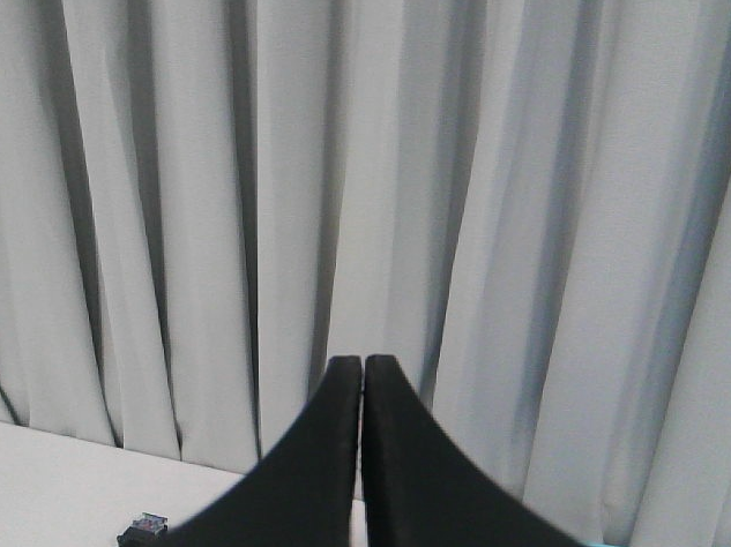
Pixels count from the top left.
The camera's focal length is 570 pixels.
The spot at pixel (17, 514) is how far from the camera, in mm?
The depth of the spot at pixel (17, 514) is 679 mm.

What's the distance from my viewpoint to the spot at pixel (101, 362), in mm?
Seen from the camera, the spot at pixel (101, 362) lies at a depth of 782 mm.

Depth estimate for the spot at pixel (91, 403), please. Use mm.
From where the picture was taken, the spot at pixel (91, 403) is about 793 mm away.

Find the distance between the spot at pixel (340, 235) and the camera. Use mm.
The distance between the camera and the spot at pixel (340, 235) comes out to 615 mm.

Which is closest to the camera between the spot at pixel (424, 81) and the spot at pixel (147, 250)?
Of the spot at pixel (424, 81) and the spot at pixel (147, 250), the one in front from the camera's view is the spot at pixel (424, 81).

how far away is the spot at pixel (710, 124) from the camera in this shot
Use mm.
Measured from the camera, the spot at pixel (710, 124) is 516 mm away.

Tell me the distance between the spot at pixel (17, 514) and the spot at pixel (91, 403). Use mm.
The spot at pixel (91, 403) lies at a distance from the spot at pixel (17, 514) of about 158 mm.

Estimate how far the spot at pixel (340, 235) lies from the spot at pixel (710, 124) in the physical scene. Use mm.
Taking depth into account, the spot at pixel (710, 124) and the spot at pixel (340, 235) are 365 mm apart.

